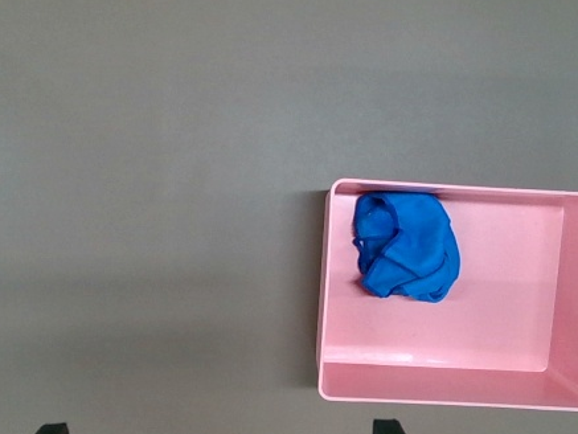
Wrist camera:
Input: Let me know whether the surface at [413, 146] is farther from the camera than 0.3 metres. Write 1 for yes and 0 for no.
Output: 1
